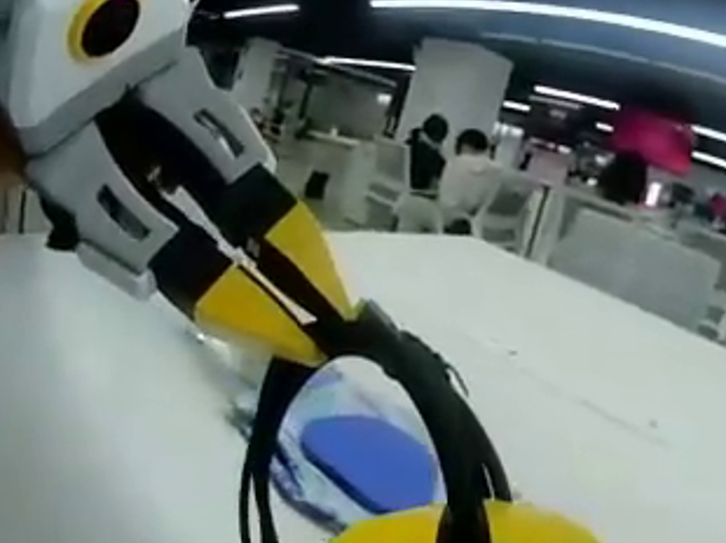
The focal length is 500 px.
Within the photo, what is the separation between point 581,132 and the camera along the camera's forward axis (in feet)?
11.502

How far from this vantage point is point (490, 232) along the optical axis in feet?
10.356

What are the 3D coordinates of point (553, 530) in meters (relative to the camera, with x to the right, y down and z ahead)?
(0.037, 0.054, 0.087)

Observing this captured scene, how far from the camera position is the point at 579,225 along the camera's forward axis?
1.321 meters

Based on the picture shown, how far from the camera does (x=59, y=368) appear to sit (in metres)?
0.363

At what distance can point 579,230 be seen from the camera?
1.317 meters

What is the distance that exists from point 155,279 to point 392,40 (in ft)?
18.905

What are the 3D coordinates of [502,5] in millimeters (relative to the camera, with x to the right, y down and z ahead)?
(1160, -2430, 3934)

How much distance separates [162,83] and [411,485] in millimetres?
278

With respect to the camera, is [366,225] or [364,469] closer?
[364,469]

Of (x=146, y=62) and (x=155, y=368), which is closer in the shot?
(x=146, y=62)

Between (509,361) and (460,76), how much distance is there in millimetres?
5089

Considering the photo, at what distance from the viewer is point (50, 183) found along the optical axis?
0.501 ft

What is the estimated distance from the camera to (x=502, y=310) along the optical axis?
0.757 meters

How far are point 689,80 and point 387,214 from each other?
351.9 centimetres

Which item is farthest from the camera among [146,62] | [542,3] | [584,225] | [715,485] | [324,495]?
[542,3]

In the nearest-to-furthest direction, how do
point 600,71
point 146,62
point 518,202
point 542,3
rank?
point 146,62 → point 518,202 → point 542,3 → point 600,71

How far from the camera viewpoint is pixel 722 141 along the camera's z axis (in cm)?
425.7

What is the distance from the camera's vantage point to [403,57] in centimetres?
531.0

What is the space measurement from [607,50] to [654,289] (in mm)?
4382

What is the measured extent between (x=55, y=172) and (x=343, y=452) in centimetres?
26.0

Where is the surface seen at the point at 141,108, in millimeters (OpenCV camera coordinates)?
(-90, -63, 176)

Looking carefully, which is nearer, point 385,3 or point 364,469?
point 364,469
